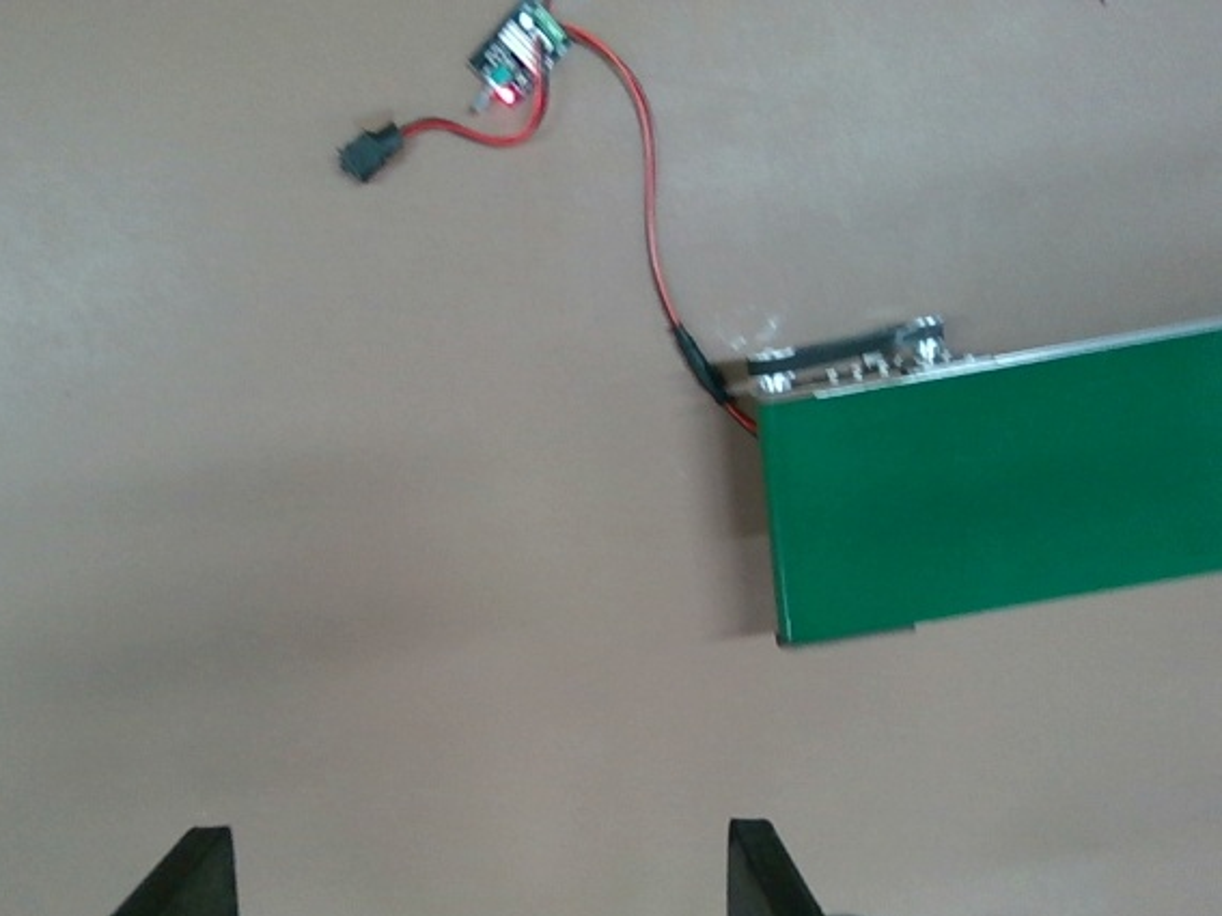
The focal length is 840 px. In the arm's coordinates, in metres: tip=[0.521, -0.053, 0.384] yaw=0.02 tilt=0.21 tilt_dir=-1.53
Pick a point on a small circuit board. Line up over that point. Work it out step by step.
Small circuit board: at (505, 63)
Going straight down, the gripper lands at: (518, 445)
Offset right in the picture ≈ -0.001 m
Offset up in the picture ≈ 0.221 m
Picture right, in the arm's axes = (cos(yaw), sin(yaw)) = (cos(0.02), sin(0.02)) = (1.000, 0.020)
Picture up, in the arm's axes = (-sin(yaw), cos(yaw)) = (-0.020, 1.000)
Move = offset right · picture right + offset up · picture up = -0.001 · (1.000, 0.020) + 0.221 · (-0.020, 1.000) = (-0.005, 0.221) m
Target = tip + move = (0.521, -0.053) + (-0.005, 0.221) = (0.516, 0.168) m
Distance to move = √((-0.005)² + 0.221²) = 0.221 m
Lined up before moving (within 0.02 m)? 0.221 ≥ 0.02, so no
